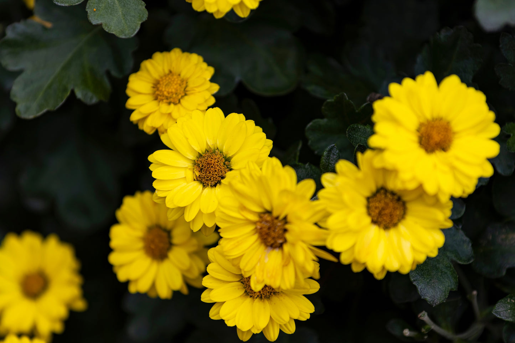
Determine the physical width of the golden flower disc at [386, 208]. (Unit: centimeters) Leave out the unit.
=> 1.3
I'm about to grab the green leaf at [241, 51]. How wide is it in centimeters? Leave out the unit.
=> 4.0
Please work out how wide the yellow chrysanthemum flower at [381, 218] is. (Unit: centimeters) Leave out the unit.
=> 4.6
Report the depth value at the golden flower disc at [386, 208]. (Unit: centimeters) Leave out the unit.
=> 22.5
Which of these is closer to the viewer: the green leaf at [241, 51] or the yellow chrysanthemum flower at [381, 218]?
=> yellow chrysanthemum flower
